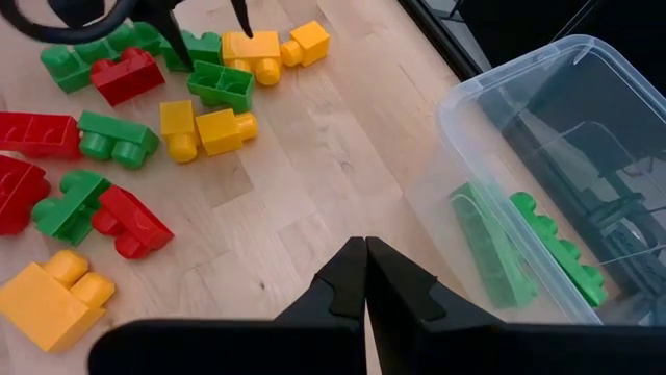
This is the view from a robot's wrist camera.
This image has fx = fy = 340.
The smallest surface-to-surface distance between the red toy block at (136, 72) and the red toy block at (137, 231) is 111 millimetres.
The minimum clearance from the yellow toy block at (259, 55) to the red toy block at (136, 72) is 68 millimetres.
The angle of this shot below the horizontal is 67 deg.
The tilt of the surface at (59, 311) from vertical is 89 deg.
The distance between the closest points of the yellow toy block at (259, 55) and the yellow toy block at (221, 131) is 51 millimetres.
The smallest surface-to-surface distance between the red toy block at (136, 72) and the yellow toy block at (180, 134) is 46 millimetres.
